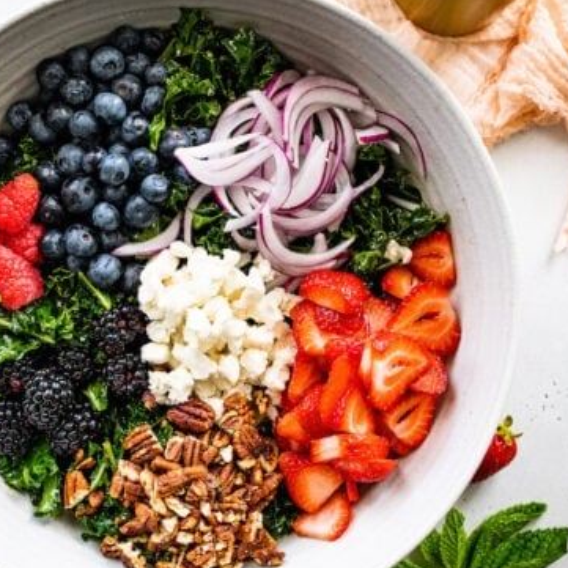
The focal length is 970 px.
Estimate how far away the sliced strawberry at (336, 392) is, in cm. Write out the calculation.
Edges: (351, 357), (324, 426)
Actual span ≈ 3.5 cm
Span in the image = √((351 − 324)² + (426 − 357)²) = 74 px
Distance from the camera = focal length × actual span ÷ span in the image = 970 × 3.5 ÷ 74 = 45.9 cm
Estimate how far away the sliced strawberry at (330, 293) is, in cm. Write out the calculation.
Edges: (301, 280), (369, 299)
Actual span ≈ 3.3 cm
Span in the image = √((369 − 301)² + (299 − 280)²) = 71 px
Distance from the camera = focal length × actual span ÷ span in the image = 970 × 3.3 ÷ 71 = 45.1 cm
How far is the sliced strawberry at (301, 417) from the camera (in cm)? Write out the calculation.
Edges: (275, 433), (321, 395)
Actual span ≈ 2.9 cm
Span in the image = √((321 − 275)² + (433 − 395)²) = 60 px
Distance from the camera = focal length × actual span ÷ span in the image = 970 × 2.9 ÷ 60 = 46.9 cm
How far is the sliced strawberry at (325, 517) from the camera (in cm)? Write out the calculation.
Edges: (298, 536), (351, 503)
Actual span ≈ 3.1 cm
Span in the image = √((351 − 298)² + (536 − 503)²) = 62 px
Distance from the camera = focal length × actual span ÷ span in the image = 970 × 3.1 ÷ 62 = 48.5 cm
